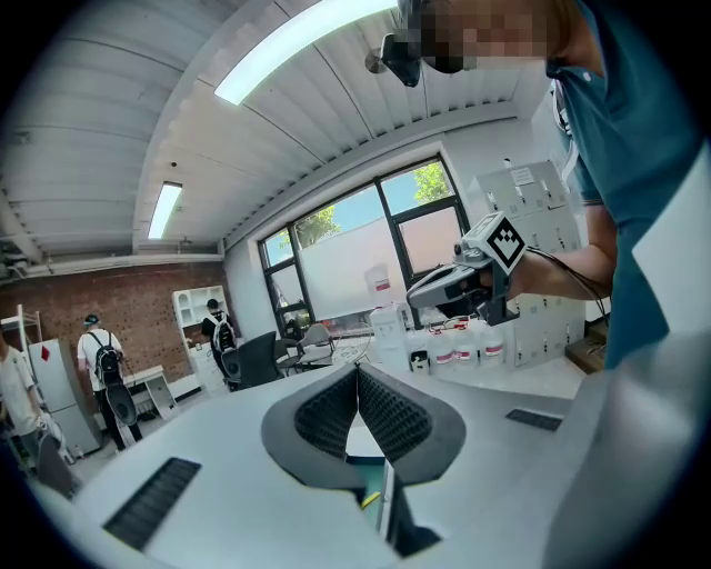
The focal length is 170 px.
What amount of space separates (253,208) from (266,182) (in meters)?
0.845

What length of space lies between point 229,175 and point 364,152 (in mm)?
2020

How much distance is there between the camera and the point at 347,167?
2.297m

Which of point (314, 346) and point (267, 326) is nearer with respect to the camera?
point (314, 346)

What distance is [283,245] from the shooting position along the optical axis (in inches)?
141.53

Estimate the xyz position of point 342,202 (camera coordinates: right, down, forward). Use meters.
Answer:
(-0.250, -1.461, 2.918)

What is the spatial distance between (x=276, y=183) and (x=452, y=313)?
321.5 cm

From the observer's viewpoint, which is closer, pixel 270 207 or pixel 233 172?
pixel 233 172

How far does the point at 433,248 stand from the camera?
247.3cm

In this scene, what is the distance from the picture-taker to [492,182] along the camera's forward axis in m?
1.291

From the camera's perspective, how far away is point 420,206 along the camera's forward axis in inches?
95.34

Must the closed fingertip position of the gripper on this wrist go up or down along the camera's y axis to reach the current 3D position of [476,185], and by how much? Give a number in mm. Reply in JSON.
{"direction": "up", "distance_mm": 1097}

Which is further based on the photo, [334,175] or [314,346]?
[314,346]

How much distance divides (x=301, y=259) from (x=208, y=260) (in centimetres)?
259.1

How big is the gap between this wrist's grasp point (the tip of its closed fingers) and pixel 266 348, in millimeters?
2083

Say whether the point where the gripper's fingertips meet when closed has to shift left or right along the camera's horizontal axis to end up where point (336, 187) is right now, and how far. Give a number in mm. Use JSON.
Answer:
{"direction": "left", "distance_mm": 347}

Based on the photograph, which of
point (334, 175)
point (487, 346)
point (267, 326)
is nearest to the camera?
point (487, 346)

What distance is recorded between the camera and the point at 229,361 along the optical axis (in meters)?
2.432

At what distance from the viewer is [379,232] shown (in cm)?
273.6

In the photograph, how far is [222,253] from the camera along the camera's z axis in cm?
364.8

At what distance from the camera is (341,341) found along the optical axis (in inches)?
120.61

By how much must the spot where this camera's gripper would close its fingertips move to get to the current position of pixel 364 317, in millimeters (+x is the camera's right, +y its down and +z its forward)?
(154, 612, 2973)

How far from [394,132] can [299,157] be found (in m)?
1.440

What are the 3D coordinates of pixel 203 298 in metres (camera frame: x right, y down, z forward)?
(-3.543, 0.388, 3.095)

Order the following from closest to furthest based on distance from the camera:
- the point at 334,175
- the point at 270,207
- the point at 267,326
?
the point at 334,175 < the point at 270,207 < the point at 267,326

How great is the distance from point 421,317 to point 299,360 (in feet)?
6.775

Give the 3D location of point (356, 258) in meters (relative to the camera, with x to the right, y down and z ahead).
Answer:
(-0.004, -0.417, 2.948)
